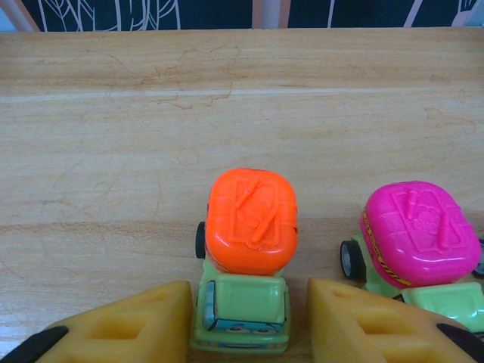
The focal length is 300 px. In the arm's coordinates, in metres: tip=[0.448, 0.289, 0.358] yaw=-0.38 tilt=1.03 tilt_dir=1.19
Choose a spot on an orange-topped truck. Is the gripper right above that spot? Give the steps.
Orange-topped truck: at (250, 227)
Spot straight below the gripper: (248, 294)
Gap right in the picture ≈ 0.001 m
Gap up in the picture ≈ 0.012 m
Picture right, in the arm's axes = (cos(yaw), sin(yaw)) = (cos(-0.38), sin(-0.38)) = (0.929, -0.371)
Picture up, in the arm's axes = (-sin(yaw), cos(yaw)) = (0.371, 0.929)
Move = gap right * picture right + gap up * picture up = 0.001 * (0.929, -0.371) + 0.012 * (0.371, 0.929) = (0.005, 0.011) m
Target = tip + move = (0.448, 0.289) + (0.005, 0.011) = (0.453, 0.300) m
Length of the move = sqrt(0.005^2 + 0.011^2) = 0.012 m
Lined up (within 0.02 m)? 0.012 < 0.02, so yes
